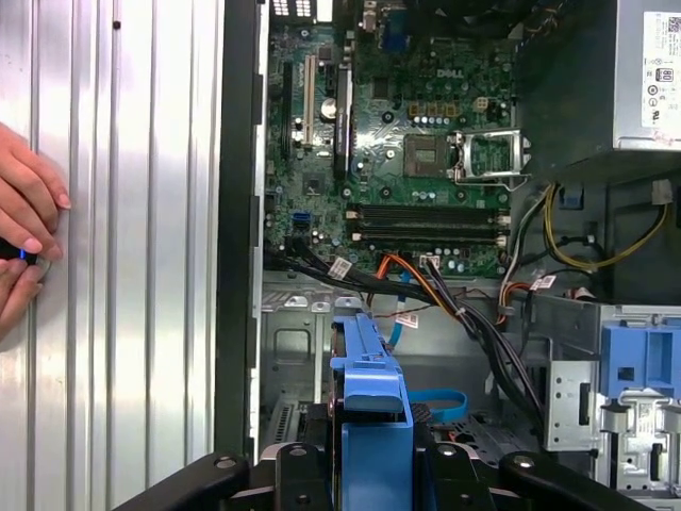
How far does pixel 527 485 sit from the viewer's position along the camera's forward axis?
0.105 metres

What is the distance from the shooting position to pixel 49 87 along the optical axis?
0.423 meters

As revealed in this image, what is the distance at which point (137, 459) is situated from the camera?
1.414 feet

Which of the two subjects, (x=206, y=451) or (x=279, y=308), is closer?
(x=279, y=308)

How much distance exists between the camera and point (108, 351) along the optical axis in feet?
1.409

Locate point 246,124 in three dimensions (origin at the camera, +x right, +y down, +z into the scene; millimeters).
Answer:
(-57, -84, 258)

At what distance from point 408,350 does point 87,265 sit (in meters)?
0.342

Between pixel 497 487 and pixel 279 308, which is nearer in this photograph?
pixel 497 487

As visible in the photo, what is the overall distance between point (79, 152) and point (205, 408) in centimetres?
29.1

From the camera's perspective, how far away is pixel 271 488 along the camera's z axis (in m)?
0.106

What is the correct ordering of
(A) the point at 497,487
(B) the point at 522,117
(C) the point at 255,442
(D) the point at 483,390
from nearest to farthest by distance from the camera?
(A) the point at 497,487, (C) the point at 255,442, (B) the point at 522,117, (D) the point at 483,390

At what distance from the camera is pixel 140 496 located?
0.093 m

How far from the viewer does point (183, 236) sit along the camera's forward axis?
43.1 cm

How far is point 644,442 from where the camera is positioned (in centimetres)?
28.3

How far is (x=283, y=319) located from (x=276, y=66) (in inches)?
9.93

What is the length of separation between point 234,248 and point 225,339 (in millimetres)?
56

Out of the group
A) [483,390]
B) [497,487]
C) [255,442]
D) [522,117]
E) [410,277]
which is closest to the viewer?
[497,487]

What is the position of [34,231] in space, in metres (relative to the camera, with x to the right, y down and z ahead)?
(-0.287, -0.029, 0.394)

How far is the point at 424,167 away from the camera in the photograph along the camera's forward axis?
0.419 metres

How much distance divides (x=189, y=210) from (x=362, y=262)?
0.184 meters

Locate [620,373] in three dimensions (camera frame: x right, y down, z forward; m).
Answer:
(0.188, 0.074, 0.277)

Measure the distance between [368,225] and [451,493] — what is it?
329 millimetres

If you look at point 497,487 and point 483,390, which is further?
point 483,390
